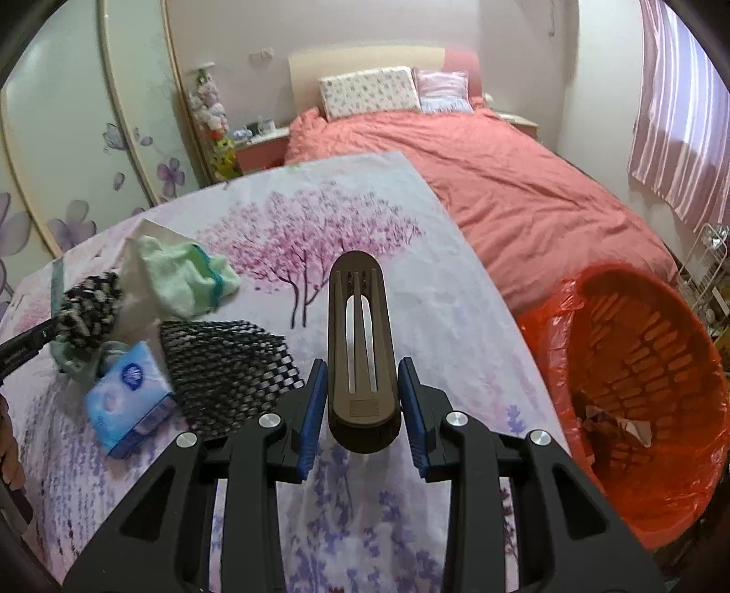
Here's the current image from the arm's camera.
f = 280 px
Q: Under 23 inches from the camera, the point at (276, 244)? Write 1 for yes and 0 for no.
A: 1
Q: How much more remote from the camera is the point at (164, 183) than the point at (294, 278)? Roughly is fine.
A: 44 inches
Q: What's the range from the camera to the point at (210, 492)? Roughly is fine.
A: 2 inches
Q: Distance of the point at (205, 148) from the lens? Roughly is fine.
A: 67 inches
